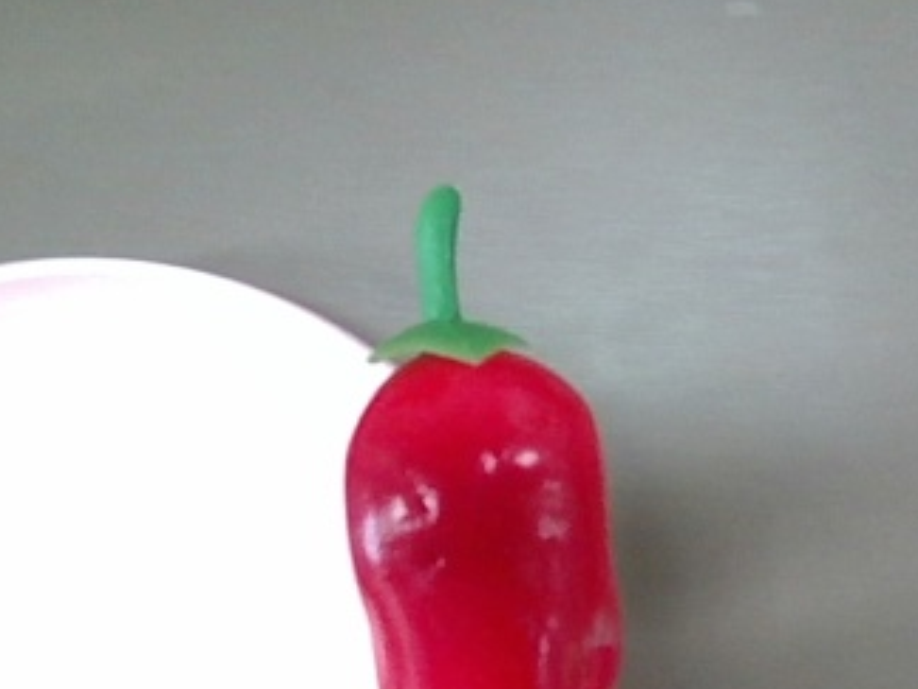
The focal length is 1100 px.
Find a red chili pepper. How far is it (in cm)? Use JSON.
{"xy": [474, 463], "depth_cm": 12.6}
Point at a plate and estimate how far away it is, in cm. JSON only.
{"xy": [21, 676], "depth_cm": 24.5}
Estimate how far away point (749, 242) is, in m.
0.25
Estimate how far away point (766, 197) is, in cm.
24.9
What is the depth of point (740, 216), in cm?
24.9
